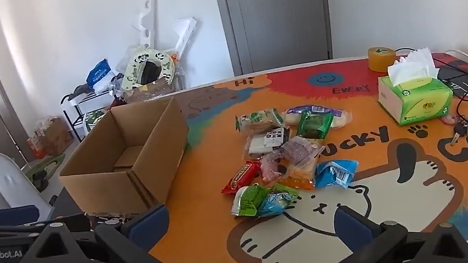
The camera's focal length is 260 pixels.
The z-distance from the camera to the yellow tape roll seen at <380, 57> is 60 cm.
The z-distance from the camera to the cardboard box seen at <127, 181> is 30 cm.
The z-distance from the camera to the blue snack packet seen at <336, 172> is 33 cm.
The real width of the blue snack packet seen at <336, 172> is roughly 3 cm.
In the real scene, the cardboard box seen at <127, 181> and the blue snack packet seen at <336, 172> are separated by 27 cm, point to point.
